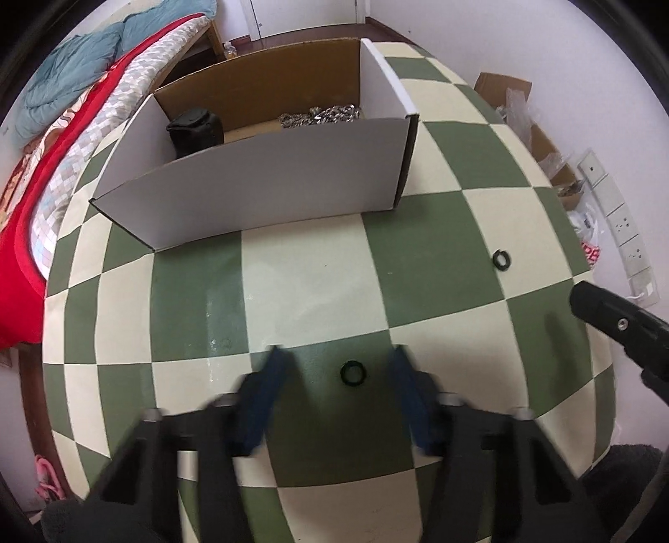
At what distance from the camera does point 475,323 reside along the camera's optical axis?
0.130m

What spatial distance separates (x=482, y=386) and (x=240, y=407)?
123 mm

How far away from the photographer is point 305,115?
0.614ft

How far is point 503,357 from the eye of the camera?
122mm

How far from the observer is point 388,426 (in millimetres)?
117

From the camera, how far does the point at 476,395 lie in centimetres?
11.7

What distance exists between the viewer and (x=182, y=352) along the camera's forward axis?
134 mm

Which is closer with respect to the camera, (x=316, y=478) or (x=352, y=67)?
(x=316, y=478)

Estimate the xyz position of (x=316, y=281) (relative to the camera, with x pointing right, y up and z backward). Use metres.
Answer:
(-0.011, 0.001, -0.143)

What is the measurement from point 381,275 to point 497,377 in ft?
0.302

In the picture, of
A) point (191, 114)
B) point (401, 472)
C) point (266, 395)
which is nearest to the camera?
point (266, 395)

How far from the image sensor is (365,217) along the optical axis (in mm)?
154

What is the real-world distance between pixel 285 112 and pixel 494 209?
18.7 centimetres

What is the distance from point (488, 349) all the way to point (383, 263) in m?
0.080

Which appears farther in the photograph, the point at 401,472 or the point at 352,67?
the point at 352,67

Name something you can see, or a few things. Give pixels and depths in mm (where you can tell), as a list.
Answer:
- open white cardboard box (259, 184): 117 mm
- small black ring (353, 373)
- black pouch (195, 132): 127 mm
- silver chain (322, 116)

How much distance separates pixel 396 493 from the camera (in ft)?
0.338

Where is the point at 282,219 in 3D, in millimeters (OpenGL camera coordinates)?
(-32, 39, -150)
